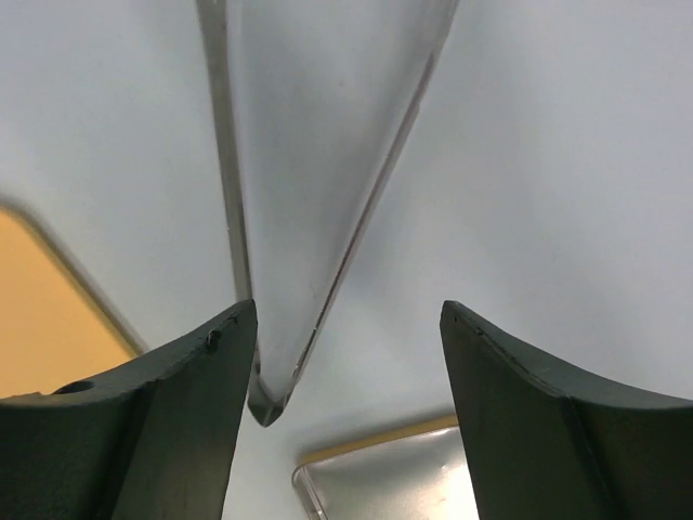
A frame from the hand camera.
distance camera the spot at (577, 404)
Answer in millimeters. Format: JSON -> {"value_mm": 65}
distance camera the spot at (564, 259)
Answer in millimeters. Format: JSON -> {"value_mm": 223}
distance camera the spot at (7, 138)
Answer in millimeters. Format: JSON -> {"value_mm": 235}
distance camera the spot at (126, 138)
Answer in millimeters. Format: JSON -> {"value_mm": 229}
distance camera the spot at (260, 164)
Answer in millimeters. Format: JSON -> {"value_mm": 225}
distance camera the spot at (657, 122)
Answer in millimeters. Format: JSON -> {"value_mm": 204}
